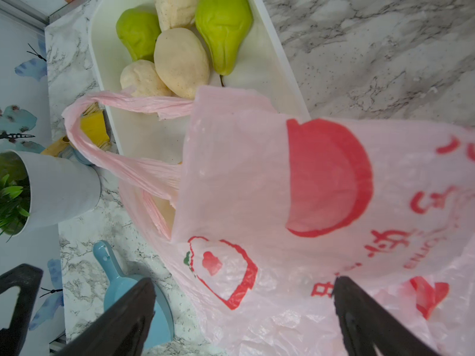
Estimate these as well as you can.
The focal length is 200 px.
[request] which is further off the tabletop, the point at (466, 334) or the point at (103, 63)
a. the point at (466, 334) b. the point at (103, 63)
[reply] a
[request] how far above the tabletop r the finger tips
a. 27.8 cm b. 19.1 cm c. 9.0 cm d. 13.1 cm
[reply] b
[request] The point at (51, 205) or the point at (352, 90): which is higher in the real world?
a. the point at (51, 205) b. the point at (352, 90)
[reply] a
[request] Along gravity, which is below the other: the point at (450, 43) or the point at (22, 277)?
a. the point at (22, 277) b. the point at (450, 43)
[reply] b
